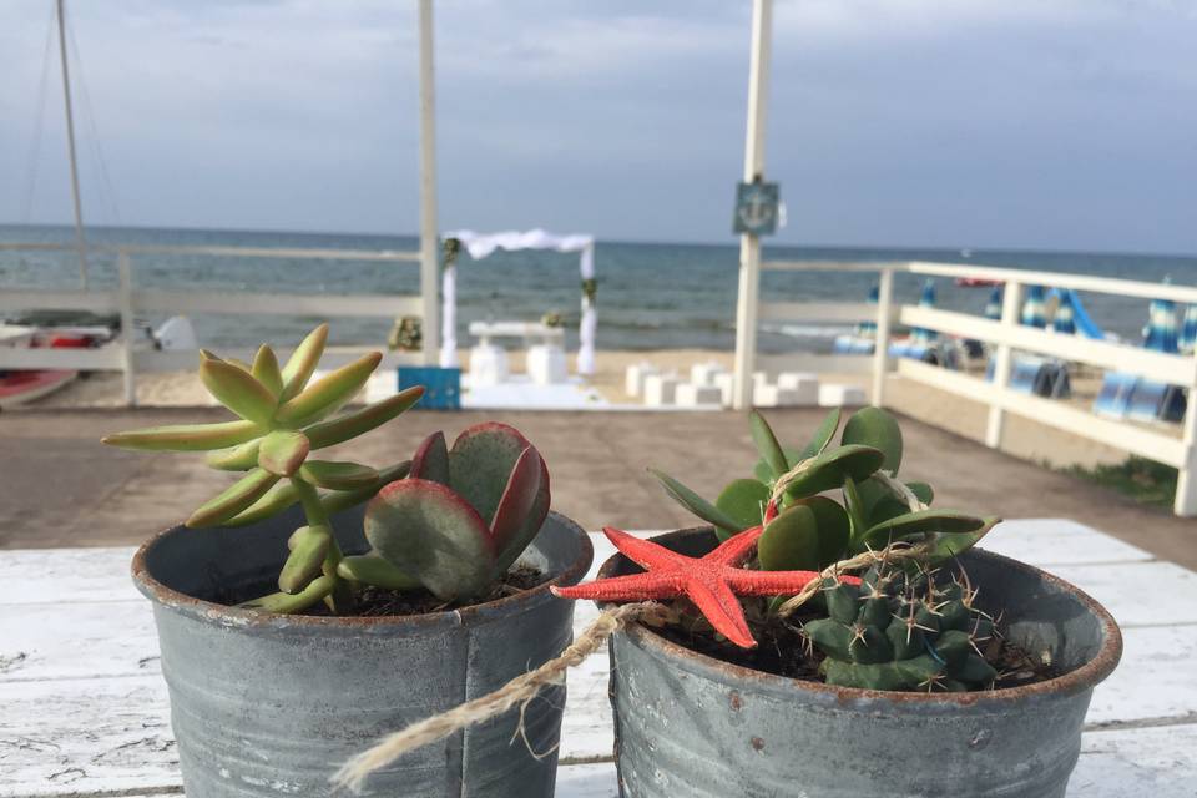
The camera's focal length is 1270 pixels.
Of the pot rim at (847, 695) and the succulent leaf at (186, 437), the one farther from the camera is the succulent leaf.
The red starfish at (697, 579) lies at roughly 297 millimetres from the camera.
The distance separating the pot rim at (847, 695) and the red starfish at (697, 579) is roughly 46 millimetres.
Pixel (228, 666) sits 311 millimetres from the camera.
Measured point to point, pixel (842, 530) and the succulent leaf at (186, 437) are 169 millimetres apart.
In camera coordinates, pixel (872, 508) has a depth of 333 millimetres.
